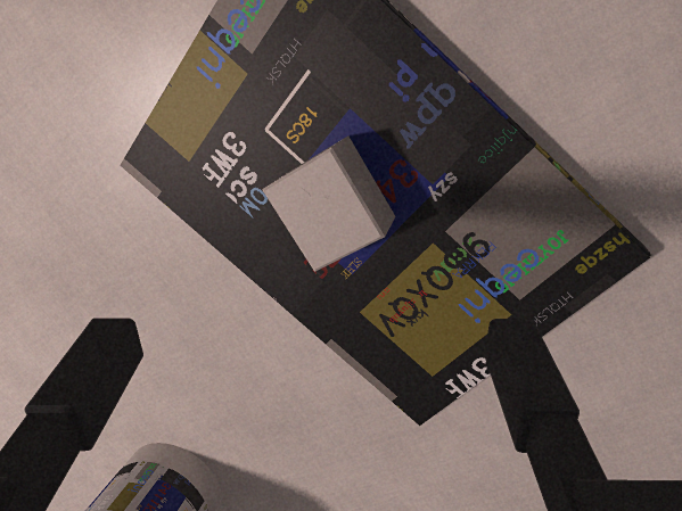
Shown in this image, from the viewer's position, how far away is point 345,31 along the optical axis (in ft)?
0.597

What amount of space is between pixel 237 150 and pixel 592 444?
0.203 meters

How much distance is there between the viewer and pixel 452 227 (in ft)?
0.652

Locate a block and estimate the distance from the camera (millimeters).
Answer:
(331,205), 181 millimeters

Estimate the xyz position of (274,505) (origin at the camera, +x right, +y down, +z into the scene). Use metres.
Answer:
(-0.039, 0.146, 0.299)

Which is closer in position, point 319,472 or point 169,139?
point 169,139

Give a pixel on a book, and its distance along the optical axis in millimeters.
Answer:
(421, 146), 190 millimeters

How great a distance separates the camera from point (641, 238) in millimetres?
191

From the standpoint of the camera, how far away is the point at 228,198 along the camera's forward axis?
0.219 m

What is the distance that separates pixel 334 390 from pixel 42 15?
212 mm

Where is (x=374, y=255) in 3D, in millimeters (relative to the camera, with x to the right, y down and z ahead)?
(14, 0, 212)

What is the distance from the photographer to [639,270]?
196 millimetres

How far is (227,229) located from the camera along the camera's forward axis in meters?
0.225

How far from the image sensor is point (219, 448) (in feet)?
0.961

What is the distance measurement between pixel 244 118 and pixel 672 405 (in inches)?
8.41

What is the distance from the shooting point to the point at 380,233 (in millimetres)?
181

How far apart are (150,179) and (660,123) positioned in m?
0.201
